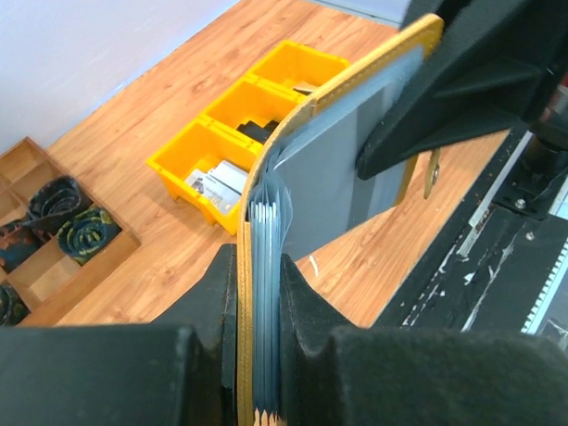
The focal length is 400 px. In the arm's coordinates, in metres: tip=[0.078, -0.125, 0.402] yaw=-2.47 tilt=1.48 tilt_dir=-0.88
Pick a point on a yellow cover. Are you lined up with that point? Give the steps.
Yellow cover: pixel (422, 32)
Where the gripper would land, going straight down: (321, 413)
Error right in the image ≈ 0.061 m
Error up in the image ≈ 0.051 m
Image right, in the arm's axes = (cos(yaw), sin(yaw)) = (cos(-2.47), sin(-2.47)) = (-0.783, -0.622)
Image up, in the arm's axes = (-sin(yaw), cos(yaw)) = (0.622, -0.783)
Move = error right × image right + error up × image up = 0.061 × (-0.783, -0.622) + 0.051 × (0.622, -0.783) = (-0.016, -0.078) m
Target = tip + move = (0.078, -0.125) + (-0.016, -0.078) = (0.062, -0.203) m
Distance to move = √((-0.016)² + (-0.078)²) = 0.080 m
Lined up (within 0.02 m)? 0.080 ≥ 0.02, so no
